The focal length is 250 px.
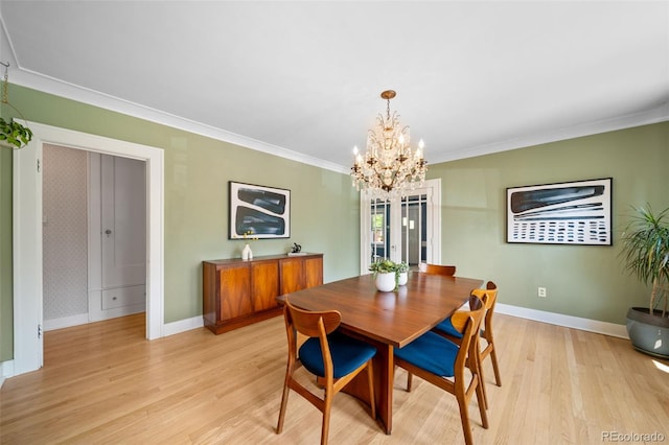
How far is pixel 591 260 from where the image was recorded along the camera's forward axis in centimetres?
297

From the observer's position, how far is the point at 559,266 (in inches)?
124

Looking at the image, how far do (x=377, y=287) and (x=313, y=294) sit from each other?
0.53 metres

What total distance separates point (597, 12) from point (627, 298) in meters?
3.02

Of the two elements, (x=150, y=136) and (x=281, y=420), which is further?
(x=150, y=136)

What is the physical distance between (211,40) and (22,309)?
2.61 meters

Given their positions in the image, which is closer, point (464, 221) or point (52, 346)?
point (52, 346)

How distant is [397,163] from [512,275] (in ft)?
8.77

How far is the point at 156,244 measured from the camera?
2699 millimetres

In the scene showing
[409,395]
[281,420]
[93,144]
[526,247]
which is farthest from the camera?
[526,247]

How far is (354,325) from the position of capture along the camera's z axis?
1.34m

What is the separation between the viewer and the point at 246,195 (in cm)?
342

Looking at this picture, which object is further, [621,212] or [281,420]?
[621,212]

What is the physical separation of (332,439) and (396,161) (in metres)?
2.02

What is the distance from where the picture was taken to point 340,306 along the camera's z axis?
5.41 feet

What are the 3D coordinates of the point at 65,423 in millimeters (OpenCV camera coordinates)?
(-1676, 1253, 1556)

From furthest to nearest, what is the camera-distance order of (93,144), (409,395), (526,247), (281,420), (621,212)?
1. (526,247)
2. (621,212)
3. (93,144)
4. (409,395)
5. (281,420)

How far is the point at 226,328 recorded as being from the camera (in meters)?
2.88

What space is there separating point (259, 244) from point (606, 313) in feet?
14.2

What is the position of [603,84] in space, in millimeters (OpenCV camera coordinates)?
(2302, -1184, 2137)

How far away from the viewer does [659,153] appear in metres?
2.65

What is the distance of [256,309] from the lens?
10.2 feet

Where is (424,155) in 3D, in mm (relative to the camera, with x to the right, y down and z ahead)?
(1486, -1108, 4105)
